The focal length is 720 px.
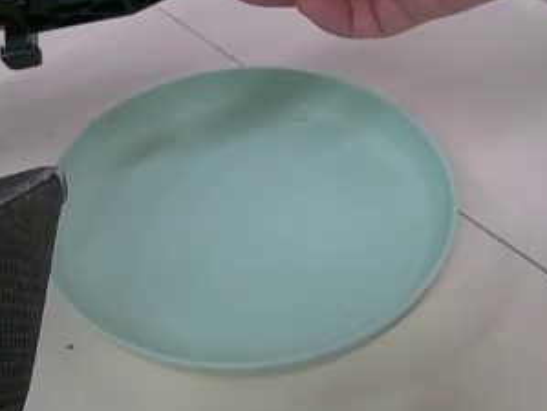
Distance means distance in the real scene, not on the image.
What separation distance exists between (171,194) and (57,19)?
142mm

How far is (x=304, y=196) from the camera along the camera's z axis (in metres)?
0.366

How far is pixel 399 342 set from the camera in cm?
30.7

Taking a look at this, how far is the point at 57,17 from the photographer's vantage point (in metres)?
0.243

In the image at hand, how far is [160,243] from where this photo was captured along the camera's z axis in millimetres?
346

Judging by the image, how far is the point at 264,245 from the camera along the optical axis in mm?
344

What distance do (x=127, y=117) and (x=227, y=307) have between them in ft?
0.472

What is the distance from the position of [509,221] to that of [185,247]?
0.155m

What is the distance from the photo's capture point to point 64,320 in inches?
12.48

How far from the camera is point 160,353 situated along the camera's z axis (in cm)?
29.9

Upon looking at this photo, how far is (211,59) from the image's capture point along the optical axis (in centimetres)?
46.7

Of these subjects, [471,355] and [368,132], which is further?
[368,132]

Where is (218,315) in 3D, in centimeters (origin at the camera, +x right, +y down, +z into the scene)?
(-2.4, 4.7, 31.4)

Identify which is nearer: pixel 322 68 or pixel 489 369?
pixel 489 369

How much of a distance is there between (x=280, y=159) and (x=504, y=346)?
0.145m

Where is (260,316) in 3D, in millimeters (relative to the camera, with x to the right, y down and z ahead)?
(-6, 47, 313)

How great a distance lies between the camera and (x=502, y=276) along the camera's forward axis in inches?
13.09

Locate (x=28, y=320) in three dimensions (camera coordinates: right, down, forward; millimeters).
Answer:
(-30, 14, 86)

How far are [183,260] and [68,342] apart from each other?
64 mm

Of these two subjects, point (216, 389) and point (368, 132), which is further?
point (368, 132)

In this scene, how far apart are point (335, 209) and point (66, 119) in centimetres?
17.6
